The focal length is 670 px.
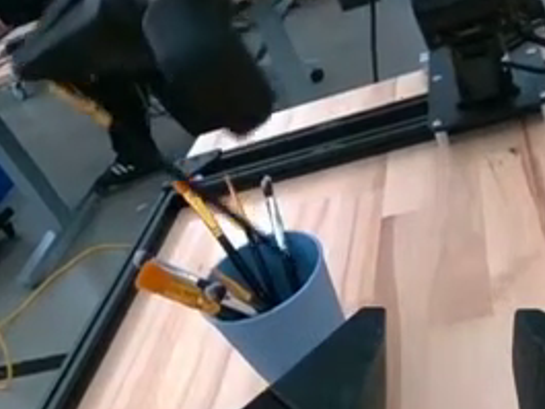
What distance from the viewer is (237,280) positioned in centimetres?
43.1

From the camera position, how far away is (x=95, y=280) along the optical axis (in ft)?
8.711

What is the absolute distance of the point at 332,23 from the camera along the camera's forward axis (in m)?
3.755

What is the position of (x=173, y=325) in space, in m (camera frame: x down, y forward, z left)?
(0.106, 0.601, 0.083)

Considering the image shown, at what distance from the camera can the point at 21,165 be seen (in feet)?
10.051

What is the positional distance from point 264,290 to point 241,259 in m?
0.024

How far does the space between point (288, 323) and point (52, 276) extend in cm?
255.4

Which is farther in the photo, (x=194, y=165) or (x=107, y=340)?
(x=194, y=165)

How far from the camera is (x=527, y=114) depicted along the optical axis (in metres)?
0.632

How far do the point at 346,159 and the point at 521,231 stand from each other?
252mm

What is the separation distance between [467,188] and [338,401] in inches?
21.00

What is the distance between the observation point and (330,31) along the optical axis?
365.7 cm

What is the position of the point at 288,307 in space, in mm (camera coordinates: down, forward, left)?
(58, 375, -10)

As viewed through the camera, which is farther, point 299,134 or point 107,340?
point 299,134

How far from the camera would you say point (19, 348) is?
2.488 meters

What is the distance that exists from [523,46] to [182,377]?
1.607 ft

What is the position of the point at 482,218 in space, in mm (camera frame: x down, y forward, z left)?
(12, 532, -174)

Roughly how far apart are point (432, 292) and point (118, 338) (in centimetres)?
29.4

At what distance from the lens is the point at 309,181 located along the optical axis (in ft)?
2.336

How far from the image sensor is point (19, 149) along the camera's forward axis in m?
3.087
